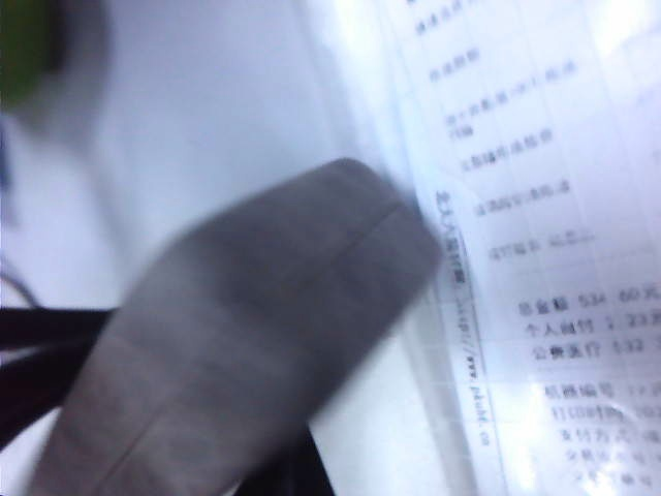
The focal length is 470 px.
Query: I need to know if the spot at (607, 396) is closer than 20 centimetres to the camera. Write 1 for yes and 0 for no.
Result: 1
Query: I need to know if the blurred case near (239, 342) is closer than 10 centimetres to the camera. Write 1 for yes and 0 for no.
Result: 1
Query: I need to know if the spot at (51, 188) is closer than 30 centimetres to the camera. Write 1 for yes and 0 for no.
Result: 1
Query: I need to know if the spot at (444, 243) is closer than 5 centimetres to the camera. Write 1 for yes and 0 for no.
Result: 0
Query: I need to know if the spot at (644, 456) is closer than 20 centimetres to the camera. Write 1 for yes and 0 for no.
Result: 1
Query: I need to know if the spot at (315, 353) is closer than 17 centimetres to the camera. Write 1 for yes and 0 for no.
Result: 1
